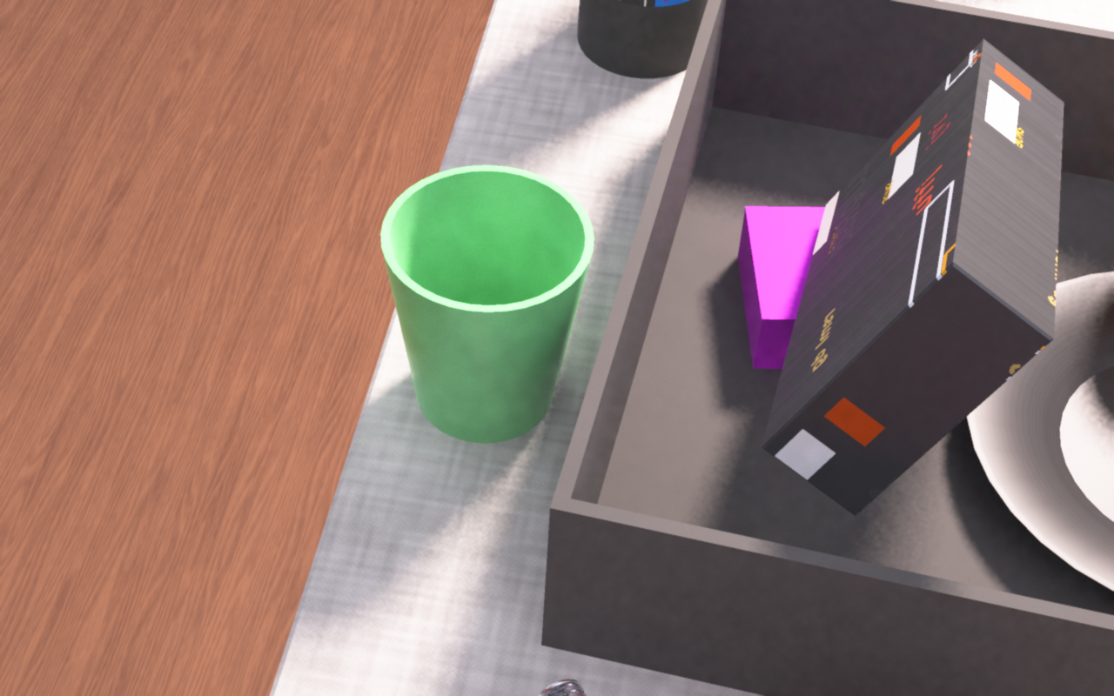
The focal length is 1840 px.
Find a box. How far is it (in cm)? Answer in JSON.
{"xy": [924, 283], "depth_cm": 54.7}
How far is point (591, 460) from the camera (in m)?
0.611
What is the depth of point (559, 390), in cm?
70.3
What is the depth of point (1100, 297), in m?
0.726
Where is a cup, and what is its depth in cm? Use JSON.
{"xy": [486, 262], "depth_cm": 69.1}
